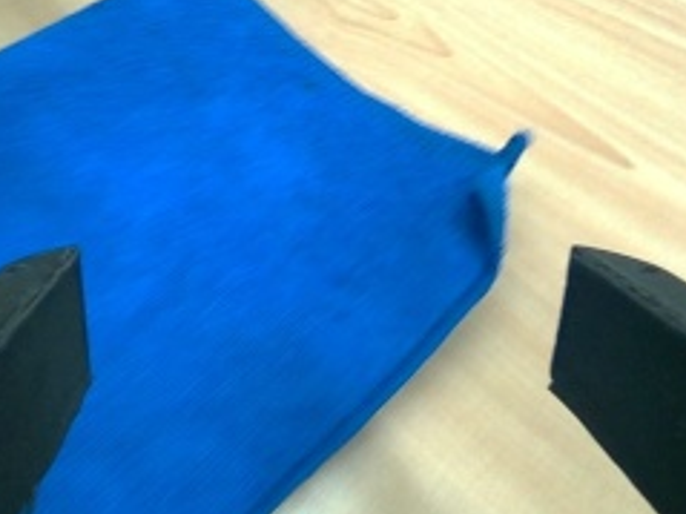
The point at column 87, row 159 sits 17.0 cm from the camera.
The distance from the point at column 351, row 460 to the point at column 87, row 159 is 10.8 cm.
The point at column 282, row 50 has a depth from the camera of 20.5 cm.
